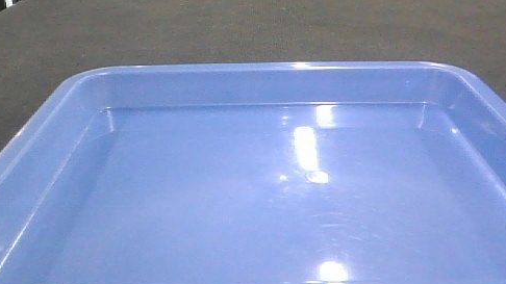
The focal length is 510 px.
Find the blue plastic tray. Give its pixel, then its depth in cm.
(398, 187), 32.0 cm
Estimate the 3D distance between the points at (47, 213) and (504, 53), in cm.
48.0
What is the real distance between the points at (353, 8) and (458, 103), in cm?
34.9
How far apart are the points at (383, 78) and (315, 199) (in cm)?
15.8
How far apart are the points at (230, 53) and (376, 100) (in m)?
0.198
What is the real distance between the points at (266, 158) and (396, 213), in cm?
9.9
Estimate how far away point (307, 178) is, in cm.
33.2
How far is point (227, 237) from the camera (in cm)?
28.2
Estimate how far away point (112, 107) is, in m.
0.430
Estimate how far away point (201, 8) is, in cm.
74.9
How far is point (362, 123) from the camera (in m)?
0.402
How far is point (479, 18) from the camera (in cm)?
66.9
